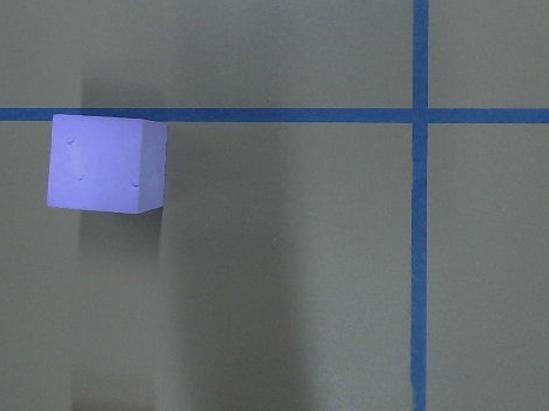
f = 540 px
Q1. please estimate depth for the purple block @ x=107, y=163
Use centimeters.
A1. 34.6cm

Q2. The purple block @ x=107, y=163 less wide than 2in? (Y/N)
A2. N

